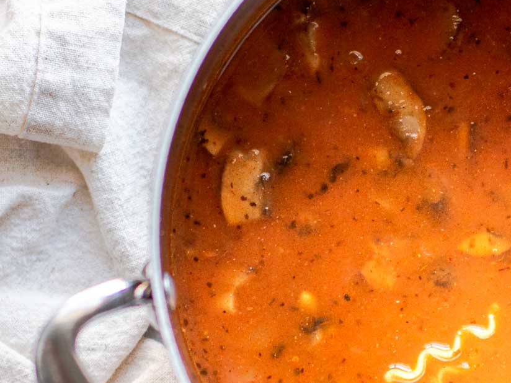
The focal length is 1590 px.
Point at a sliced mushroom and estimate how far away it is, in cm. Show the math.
Pixel: (402, 110)
Edge pixels: (384, 71), (418, 152)
Size in the image = √((418 − 384)² + (152 − 71)²) = 88 px
True size ≈ 3.5 cm
Depth = focal length × true size ÷ size in the image = 1590 × 3.5 ÷ 88 = 63.2 cm
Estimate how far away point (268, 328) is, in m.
0.632
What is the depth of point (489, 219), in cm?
63.6
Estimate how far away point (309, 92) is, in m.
0.623
